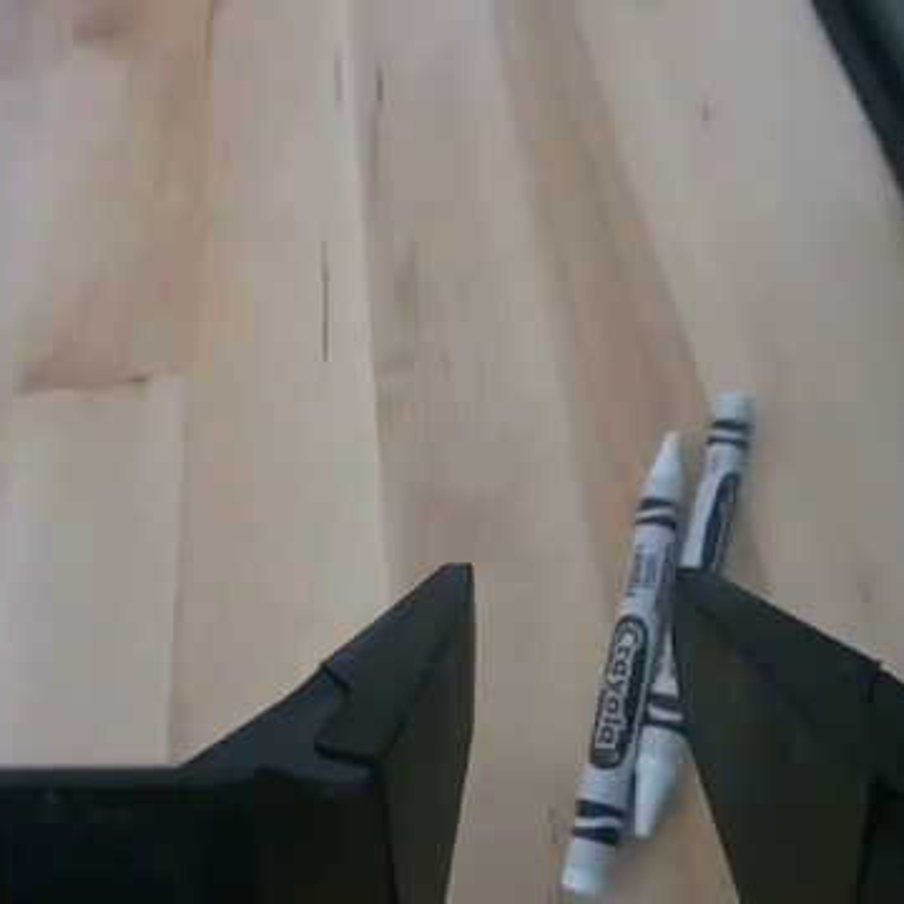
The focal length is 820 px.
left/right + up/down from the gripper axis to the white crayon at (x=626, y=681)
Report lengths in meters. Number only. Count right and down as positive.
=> [0.013, 0.035]
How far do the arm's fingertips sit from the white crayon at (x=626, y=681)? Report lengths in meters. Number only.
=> 0.049
